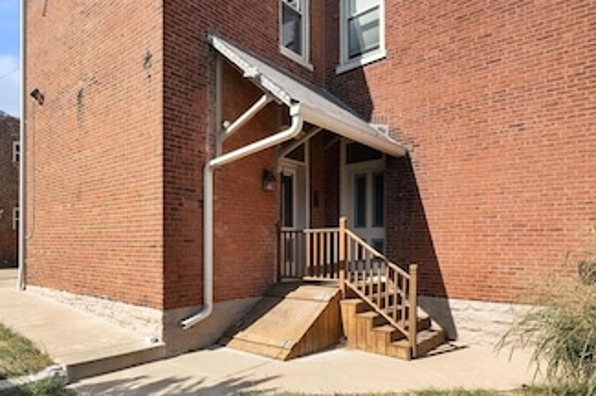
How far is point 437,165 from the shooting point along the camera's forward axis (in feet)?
27.8

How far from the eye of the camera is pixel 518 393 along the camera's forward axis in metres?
4.95

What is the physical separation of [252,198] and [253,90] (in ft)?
5.74

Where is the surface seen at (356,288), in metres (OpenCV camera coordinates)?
(0.84, 1.38, 7.17)

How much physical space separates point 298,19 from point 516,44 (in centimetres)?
405

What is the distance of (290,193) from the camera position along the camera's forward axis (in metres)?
9.55

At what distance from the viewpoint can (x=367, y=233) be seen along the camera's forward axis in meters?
9.77

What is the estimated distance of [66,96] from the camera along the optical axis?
8.71m

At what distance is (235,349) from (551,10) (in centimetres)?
669

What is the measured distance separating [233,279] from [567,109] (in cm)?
536

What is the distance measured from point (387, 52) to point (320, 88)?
1.41 m

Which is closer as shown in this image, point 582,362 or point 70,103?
point 582,362

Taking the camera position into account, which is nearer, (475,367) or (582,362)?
(582,362)

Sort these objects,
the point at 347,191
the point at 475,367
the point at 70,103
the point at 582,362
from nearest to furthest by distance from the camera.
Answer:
the point at 582,362, the point at 475,367, the point at 70,103, the point at 347,191

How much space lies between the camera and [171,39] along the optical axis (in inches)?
264

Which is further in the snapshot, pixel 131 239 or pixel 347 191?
pixel 347 191

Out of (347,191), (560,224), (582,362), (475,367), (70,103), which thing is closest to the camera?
(582,362)

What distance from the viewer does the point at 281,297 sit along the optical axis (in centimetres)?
748

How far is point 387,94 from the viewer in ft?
30.6

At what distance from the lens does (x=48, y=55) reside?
9520 mm

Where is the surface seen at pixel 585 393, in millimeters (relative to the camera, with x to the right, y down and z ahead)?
(2440, 1693, 4227)

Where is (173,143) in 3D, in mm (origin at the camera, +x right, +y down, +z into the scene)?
(-1715, -705, 6519)

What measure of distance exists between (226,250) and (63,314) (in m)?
3.09
